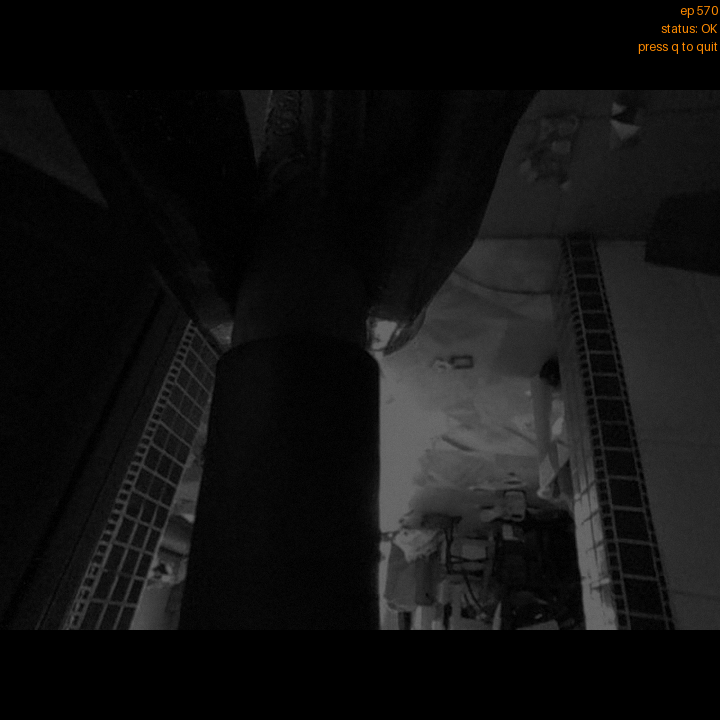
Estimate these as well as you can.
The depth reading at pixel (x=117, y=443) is ninety-eight centimetres.
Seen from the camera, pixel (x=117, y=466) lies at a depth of ninety-six centimetres.
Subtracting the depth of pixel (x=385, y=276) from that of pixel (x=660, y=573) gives sixty-two centimetres.
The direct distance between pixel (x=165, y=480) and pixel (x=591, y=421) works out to ninety-three centimetres.
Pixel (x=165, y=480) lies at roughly one hundred eight centimetres from the camera.
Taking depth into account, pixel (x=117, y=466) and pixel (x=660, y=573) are one hundred one centimetres apart.
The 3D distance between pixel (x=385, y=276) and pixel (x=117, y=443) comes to one hundred eight centimetres.
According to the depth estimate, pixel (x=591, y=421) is eighty-two centimetres from the camera.
